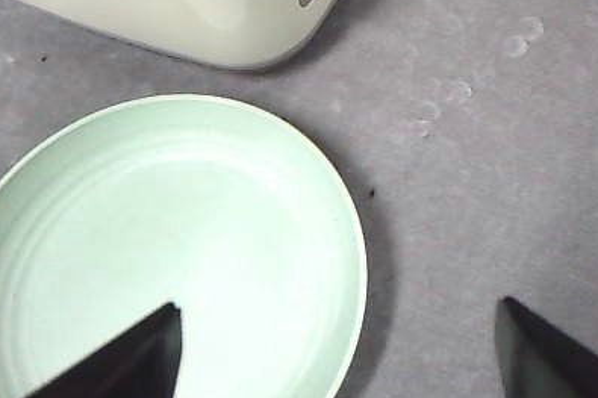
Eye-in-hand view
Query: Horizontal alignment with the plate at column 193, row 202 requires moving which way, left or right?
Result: left
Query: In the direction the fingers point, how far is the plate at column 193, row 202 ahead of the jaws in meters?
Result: 0.222m
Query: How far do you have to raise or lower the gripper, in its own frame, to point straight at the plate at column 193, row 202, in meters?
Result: down by 0.079m
